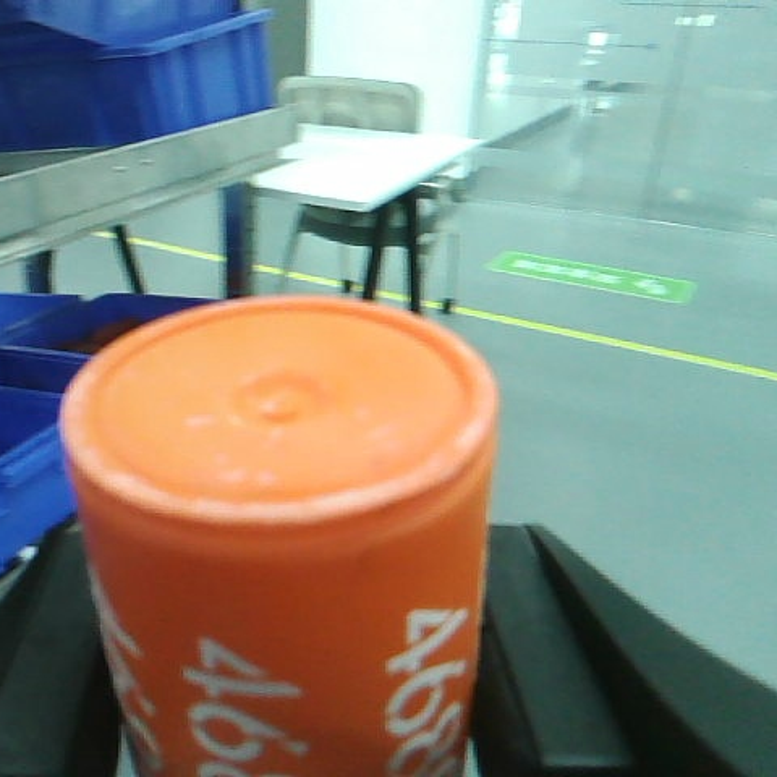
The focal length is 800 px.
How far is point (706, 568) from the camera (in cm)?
217.2
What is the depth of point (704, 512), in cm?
239.4
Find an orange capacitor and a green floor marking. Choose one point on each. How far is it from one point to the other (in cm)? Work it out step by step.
Orange capacitor: pixel (284, 486), depth ≈ 7.2 cm
Green floor marking: pixel (591, 277), depth ≈ 420.7 cm
Difference across the image ≈ 165.8 cm
Depth difference = 420.7 - 7.2 = 413.5 cm
Total distance = √(difference across the image² + depth difference²) = √(165.8² + 413.5²) = 445.5 cm
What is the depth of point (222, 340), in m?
0.094
